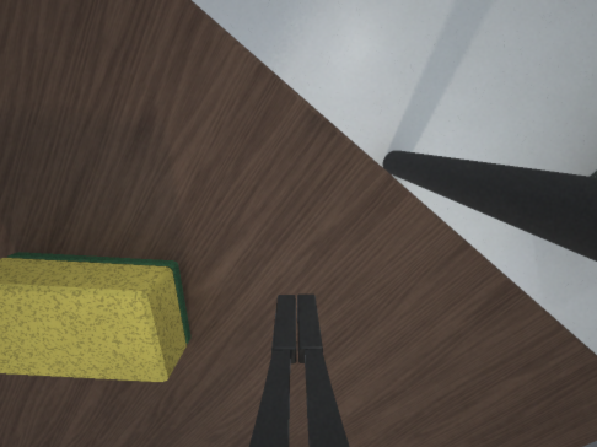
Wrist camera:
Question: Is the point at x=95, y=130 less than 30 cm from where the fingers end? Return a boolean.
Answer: true

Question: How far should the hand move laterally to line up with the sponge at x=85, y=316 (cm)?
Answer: left 10.2 cm

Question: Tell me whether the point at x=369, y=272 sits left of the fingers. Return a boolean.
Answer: false

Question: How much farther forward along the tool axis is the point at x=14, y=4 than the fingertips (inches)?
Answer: roughly 1.2 in

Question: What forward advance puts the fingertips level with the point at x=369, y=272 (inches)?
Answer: roughly 1.2 in

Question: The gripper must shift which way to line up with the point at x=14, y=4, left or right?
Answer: left

